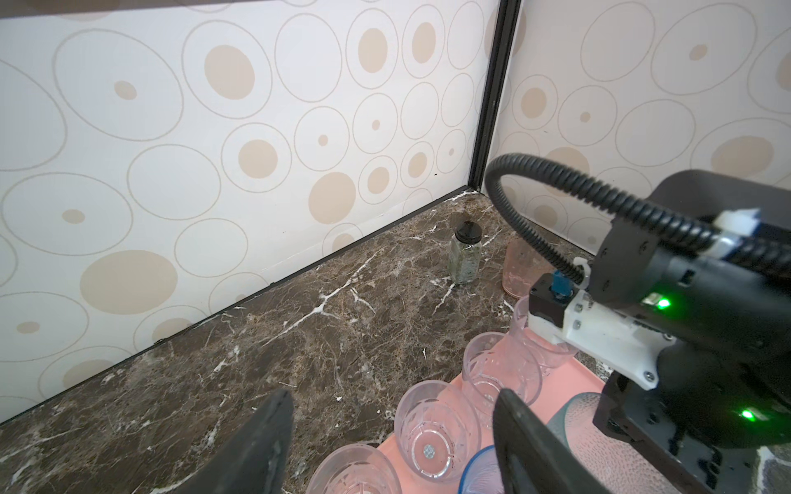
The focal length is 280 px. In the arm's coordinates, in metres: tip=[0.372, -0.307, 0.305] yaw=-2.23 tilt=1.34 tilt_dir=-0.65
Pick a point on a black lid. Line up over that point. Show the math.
Black lid: pixel (468, 230)
Spot straight below the gripper: below the picture
Error right in the picture ≈ 0.125 m
Error up in the picture ≈ 0.327 m
Picture right, in the arm's axes = (cos(yaw), sin(yaw)) = (cos(-2.23), sin(-2.23)) = (-0.612, -0.790)
Picture up, in the arm's axes = (-sin(yaw), cos(yaw)) = (0.790, -0.612)
Move = error right · picture right + error up · picture up = 0.125 · (-0.612, -0.790) + 0.327 · (0.790, -0.612) = (0.182, -0.299) m
New position = tip + move = (0.372, -0.307) + (0.182, -0.299) = (0.554, -0.606) m
Length of the move = √(0.182² + (-0.299)²) = 0.350 m
Lined up already (within 0.02 m)? 0.350 ≥ 0.02, so no
